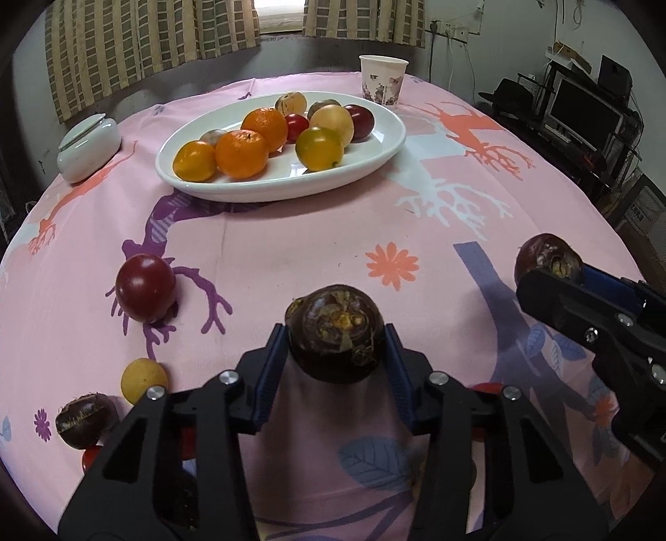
**Should the small yellow fruit seen at (x=142, y=374) be slid right or left to be centred horizontally, assuming the camera doesn't move?**
Right

**Taking the red tomato seen at (x=296, y=122) as the starting point, is the dark wrinkled fruit seen at (x=336, y=326) up or down in the frame?**
Down

**Is the width of the dark wrinkled fruit seen at (x=336, y=326) shorter than 6.8 cm?**
Yes

**Which way across the photo must the red tomato seen at (x=296, y=122) be dragged so that it reaches the small yellow fruit seen at (x=142, y=374)? Answer right or left.**
Left

